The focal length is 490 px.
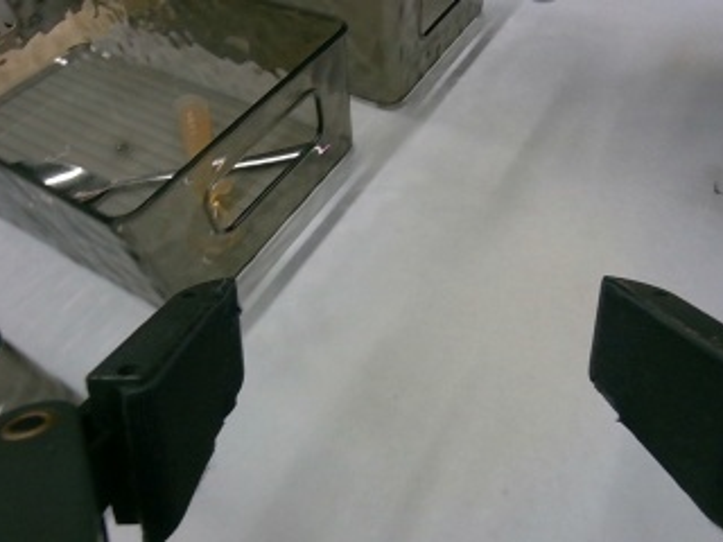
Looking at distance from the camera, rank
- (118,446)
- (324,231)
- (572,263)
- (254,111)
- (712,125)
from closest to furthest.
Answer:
(118,446) → (254,111) → (572,263) → (324,231) → (712,125)

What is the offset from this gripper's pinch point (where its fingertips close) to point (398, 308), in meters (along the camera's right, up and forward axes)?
(0.004, -0.010, 0.122)

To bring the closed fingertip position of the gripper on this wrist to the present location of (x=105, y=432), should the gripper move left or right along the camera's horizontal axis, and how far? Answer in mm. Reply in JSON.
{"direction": "left", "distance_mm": 48}

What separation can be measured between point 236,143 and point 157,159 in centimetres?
12.3

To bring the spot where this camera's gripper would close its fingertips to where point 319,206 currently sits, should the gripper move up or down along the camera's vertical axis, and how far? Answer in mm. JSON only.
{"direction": "up", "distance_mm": 44}

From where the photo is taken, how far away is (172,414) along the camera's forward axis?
0.070 m

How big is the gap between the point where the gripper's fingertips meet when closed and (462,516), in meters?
0.111

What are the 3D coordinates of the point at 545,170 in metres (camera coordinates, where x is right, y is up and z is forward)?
(0.108, 0.059, 0.282)

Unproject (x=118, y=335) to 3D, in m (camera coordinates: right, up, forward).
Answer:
(-0.116, -0.031, 0.237)

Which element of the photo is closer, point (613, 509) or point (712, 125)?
point (613, 509)

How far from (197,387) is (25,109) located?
36.1cm

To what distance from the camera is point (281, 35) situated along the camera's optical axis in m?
0.271

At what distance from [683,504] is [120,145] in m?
0.348

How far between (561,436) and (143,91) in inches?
13.38

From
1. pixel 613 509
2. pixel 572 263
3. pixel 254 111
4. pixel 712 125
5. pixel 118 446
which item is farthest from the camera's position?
pixel 712 125

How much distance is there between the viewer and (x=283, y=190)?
10.00 inches

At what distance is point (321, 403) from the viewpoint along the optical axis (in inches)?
8.31

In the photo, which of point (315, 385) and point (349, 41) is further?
point (349, 41)

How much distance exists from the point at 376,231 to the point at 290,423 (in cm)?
10.9

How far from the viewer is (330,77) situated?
0.247 m

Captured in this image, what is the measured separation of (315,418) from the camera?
207 mm

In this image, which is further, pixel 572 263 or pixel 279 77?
pixel 279 77

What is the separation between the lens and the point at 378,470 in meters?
0.193

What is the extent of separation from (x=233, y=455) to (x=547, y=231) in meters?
0.187

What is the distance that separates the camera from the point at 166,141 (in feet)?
1.033

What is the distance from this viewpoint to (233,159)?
21.1 cm

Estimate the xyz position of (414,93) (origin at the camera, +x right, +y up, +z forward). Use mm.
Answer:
(36, 120, 331)
